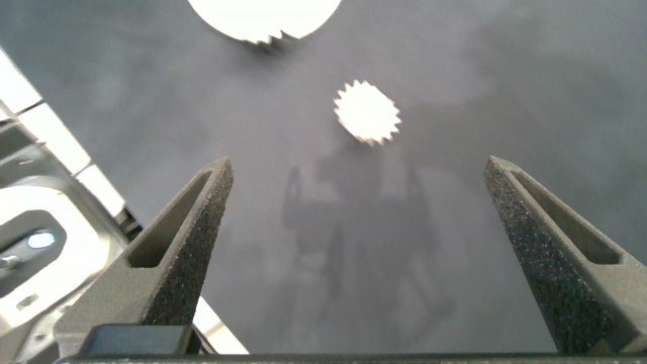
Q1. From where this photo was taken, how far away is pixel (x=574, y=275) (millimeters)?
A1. 76 millimeters

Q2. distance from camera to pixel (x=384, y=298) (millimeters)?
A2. 311 millimeters

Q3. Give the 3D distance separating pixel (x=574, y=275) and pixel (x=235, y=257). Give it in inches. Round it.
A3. 11 inches

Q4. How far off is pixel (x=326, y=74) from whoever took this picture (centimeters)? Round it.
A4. 30 centimeters

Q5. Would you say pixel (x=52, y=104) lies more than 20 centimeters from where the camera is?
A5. yes

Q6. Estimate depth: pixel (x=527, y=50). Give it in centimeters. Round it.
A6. 28 centimeters

